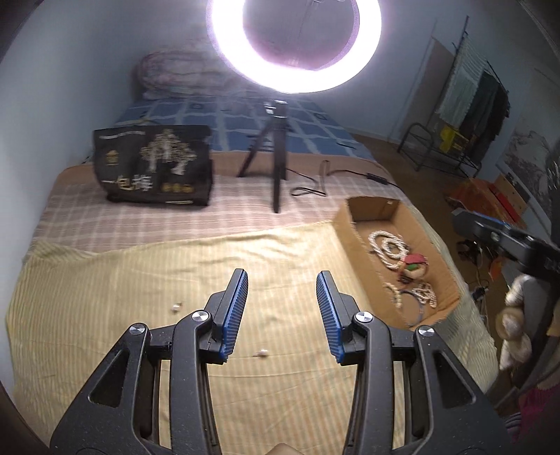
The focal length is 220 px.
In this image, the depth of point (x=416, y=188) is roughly 140.6 centimetres.
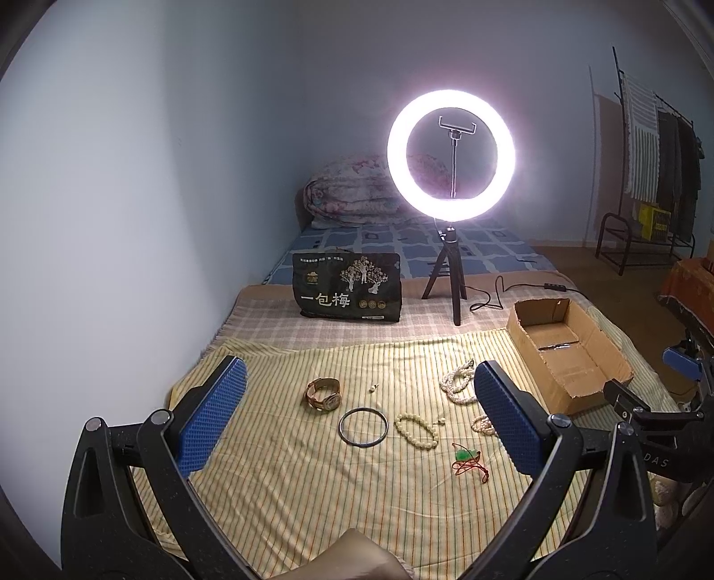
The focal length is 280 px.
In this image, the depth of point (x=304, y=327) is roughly 58.9 centimetres.
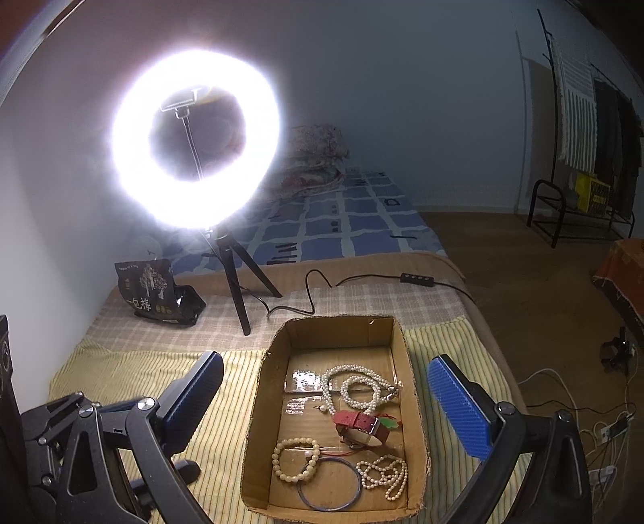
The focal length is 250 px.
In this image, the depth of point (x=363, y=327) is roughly 34.9 centimetres.
